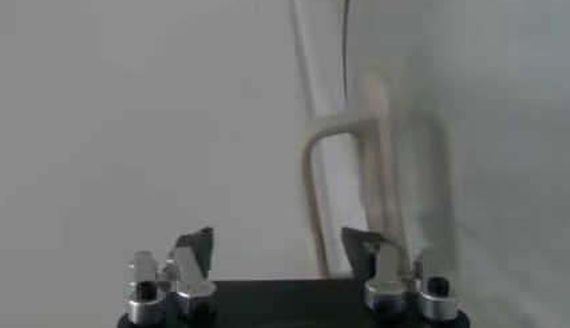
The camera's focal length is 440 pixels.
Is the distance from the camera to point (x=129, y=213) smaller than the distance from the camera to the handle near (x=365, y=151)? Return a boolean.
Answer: False
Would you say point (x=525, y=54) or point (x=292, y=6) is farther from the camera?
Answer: Point (x=292, y=6).
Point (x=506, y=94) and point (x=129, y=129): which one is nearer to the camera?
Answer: Point (x=506, y=94).
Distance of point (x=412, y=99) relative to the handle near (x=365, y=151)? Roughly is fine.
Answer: Around 5 centimetres.
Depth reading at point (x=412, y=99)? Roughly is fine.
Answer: Around 23 centimetres.
